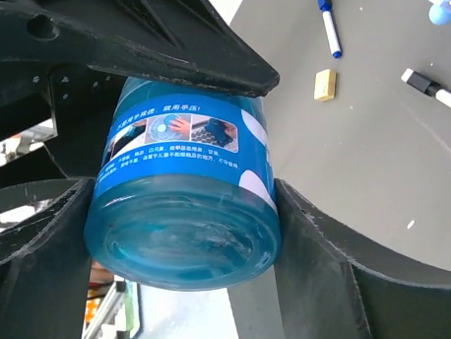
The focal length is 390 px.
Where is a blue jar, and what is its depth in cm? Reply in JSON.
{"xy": [183, 219], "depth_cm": 11.1}
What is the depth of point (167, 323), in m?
0.681
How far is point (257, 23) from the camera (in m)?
0.666
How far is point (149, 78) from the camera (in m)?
0.132
